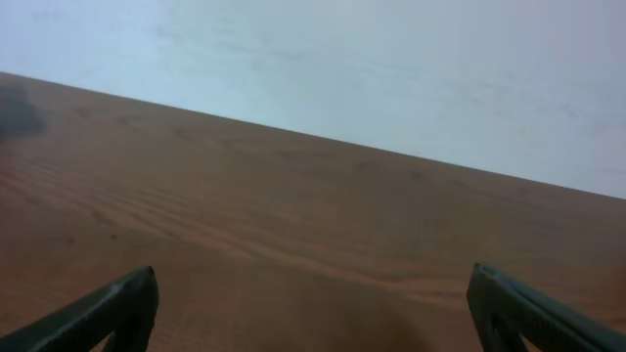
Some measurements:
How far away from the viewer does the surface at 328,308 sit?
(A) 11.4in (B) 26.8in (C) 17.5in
A
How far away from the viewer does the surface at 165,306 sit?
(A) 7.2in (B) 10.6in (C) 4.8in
B
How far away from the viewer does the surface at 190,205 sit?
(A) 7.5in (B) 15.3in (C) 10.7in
B
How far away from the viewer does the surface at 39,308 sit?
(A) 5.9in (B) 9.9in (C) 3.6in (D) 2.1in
B
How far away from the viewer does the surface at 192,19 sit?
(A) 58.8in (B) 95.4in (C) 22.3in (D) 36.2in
C
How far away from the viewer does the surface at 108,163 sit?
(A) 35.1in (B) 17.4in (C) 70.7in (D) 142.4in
B
